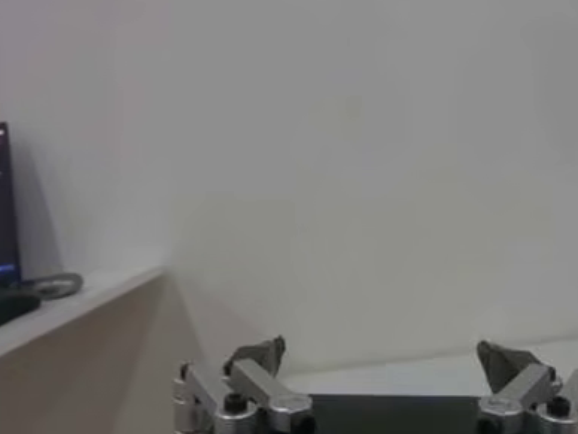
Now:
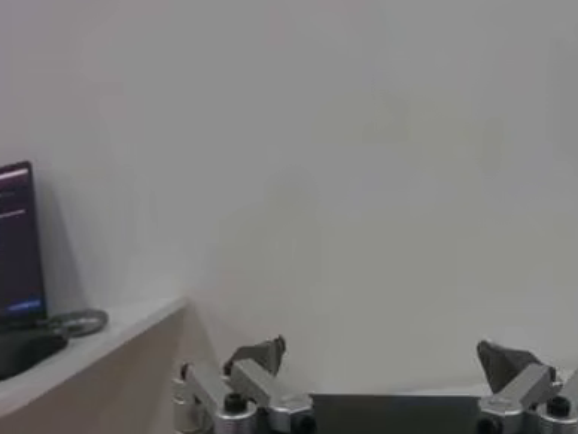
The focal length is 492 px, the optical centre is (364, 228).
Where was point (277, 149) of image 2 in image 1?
[259, 119]
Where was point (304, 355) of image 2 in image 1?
[281, 326]
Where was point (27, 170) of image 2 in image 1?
[3, 132]
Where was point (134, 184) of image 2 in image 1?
[114, 149]
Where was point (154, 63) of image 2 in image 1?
[136, 26]
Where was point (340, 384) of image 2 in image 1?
[316, 355]
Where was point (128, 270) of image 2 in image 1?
[106, 237]
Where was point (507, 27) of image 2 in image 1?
[493, 3]
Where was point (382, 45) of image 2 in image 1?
[367, 16]
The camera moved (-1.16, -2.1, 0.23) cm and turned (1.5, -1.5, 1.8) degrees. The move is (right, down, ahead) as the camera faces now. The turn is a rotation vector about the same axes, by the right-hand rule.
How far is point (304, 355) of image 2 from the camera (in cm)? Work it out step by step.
Match in image 1: (281, 326)
Lens distortion: small
Corrected for the turn = (281, 326) rotated by (-1.5, 1.5, -1.8) degrees = (297, 341)
Disparity in y = 341 - 355 = -14 px
Pixels from centre = 341 - 228 = 113 px
Depth = (focal length × move down - pixels from centre × move ahead) / disparity = (492 × (-2.1) - 113 × 0.23) / (-14) = (-1033.2 - 25.99) / (-14) = -1059.19 / (-14) = 75.7 cm
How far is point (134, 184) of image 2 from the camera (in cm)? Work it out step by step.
Match in image 1: (114, 149)
Lens distortion: small
Corrected for the turn = (114, 149) rotated by (-1.5, 1.5, -1.8) degrees = (129, 171)
Disparity in y = 171 - 184 = -13 px
Pixels from centre = 171 - 228 = -57 px
Depth = (focal length × move down - pixels from centre × move ahead) / disparity = (492 × (-2.1) - (-57) × 0.23) / (-13) = (-1033.2 - (-13.11)) / (-13) = -1020.09 / (-13) = 78.5 cm
